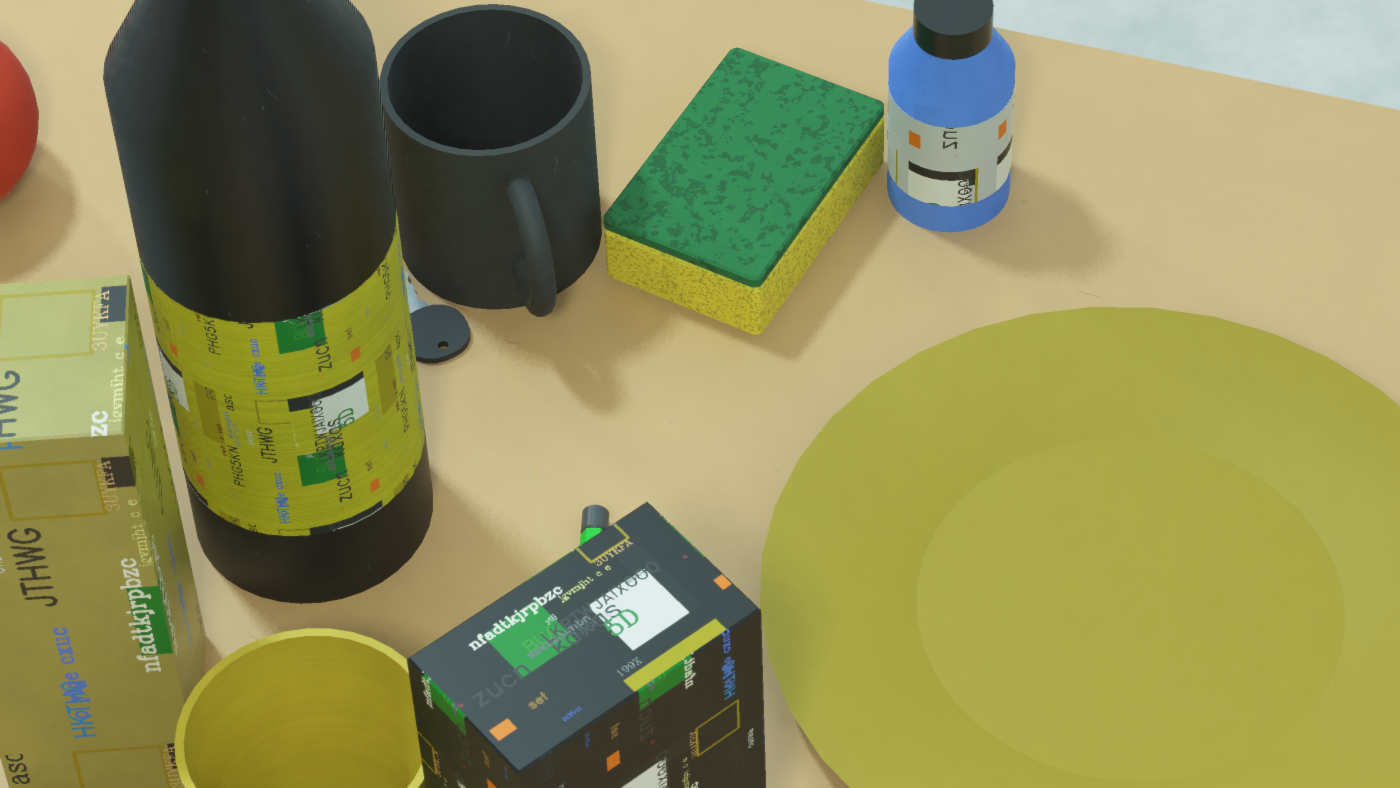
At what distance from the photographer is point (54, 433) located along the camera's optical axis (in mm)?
1224

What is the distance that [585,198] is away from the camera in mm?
1496

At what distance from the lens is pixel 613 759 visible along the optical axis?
121.4 centimetres

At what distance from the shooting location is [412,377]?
54.51 inches

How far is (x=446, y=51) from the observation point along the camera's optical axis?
4.939 ft

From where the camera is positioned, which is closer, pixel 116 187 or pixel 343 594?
pixel 343 594

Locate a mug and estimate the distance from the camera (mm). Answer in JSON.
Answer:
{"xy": [501, 197], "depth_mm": 1464}

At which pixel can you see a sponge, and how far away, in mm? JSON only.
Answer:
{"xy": [744, 190], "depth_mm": 1501}

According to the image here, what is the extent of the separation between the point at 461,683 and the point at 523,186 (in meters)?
0.296

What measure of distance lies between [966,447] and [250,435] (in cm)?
27.1

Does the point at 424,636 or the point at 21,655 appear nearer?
the point at 21,655

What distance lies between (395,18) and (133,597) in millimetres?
398

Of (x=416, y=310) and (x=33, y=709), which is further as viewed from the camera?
(x=416, y=310)

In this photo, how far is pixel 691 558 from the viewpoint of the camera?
1.230 m

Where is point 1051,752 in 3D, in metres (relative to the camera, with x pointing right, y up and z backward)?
(0.122, -0.124, -1.368)

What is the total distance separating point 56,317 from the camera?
125.5cm

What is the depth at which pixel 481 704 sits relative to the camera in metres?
1.197

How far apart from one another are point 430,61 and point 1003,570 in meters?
0.297

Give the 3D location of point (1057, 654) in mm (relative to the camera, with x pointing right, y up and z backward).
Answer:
(126, -92, -1395)
